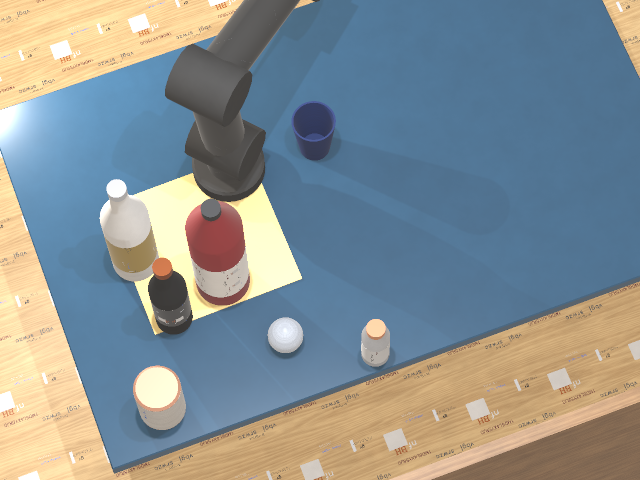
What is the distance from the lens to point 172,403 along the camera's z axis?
3291 millimetres

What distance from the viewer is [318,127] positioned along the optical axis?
3.546 m

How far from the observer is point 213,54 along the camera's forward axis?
10.480ft

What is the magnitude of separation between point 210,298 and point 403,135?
432 mm

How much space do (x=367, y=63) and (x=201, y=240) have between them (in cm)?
55.1

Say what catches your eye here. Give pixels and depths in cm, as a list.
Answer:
- cup (314, 129): 355.4 cm
- bottle (375, 343): 332.9 cm

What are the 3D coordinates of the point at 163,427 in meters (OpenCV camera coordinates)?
(-0.246, 0.295, 3.371)

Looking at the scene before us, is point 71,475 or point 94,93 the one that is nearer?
point 94,93

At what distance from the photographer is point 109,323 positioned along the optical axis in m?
3.455

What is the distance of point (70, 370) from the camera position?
4.166 metres

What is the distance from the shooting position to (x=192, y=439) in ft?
11.098

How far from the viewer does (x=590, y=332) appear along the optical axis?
4177 millimetres

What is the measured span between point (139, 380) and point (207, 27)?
130.5 centimetres

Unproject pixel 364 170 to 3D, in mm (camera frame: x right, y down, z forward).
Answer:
(74, -115, 3544)

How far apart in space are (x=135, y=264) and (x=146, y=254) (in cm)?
2.8

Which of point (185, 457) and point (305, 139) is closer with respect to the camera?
point (305, 139)

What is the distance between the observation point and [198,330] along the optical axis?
344.8 cm
